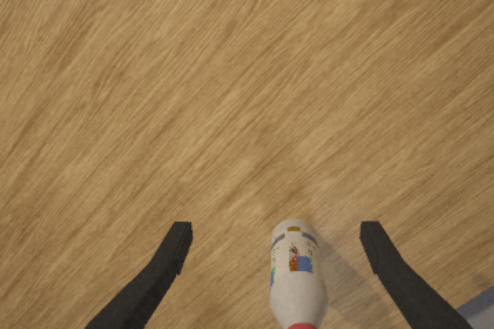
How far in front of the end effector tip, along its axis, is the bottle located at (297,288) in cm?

about 7.8 cm

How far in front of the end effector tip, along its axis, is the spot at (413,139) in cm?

about 17.7 cm

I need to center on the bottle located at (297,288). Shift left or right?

right

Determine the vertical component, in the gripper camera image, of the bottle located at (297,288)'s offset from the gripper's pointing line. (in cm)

down by 12.8 cm

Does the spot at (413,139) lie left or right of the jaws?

right

